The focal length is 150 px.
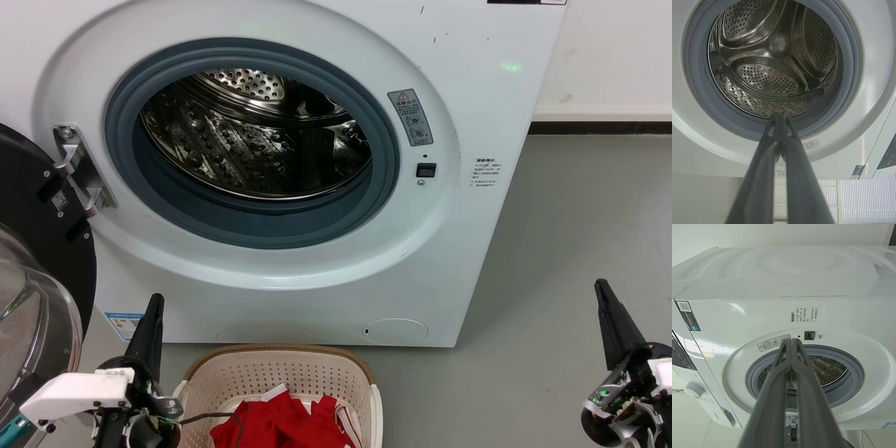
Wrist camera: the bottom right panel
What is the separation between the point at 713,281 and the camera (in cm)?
33.0

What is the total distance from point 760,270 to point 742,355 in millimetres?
218

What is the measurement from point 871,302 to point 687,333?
366 mm

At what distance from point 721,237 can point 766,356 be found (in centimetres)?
67.4

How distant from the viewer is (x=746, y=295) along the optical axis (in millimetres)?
275

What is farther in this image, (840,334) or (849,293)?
(840,334)

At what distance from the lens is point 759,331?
0.31 metres

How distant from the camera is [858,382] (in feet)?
1.47

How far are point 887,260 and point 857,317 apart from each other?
305 mm

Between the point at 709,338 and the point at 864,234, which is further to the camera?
the point at 864,234

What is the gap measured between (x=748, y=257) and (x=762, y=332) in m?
0.32

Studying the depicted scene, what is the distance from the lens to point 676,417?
124.1cm

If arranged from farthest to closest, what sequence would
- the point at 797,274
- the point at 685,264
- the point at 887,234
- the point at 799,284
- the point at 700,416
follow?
the point at 700,416 > the point at 887,234 > the point at 685,264 > the point at 797,274 > the point at 799,284

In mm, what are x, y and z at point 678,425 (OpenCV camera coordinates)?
(-815, 690, 1190)

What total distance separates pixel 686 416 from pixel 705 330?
129.0 centimetres

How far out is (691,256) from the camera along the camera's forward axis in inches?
29.99

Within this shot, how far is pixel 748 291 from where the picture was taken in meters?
0.29

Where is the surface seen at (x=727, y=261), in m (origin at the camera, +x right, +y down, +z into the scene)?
(-0.168, -0.222, 0.459)

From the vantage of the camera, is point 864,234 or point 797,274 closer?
point 797,274

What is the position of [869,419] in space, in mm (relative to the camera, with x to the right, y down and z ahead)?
(327, 322, 572)

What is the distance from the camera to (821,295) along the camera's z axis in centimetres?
26.4

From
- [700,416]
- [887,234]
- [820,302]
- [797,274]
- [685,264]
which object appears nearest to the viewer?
[820,302]

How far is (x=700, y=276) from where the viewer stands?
1.166ft
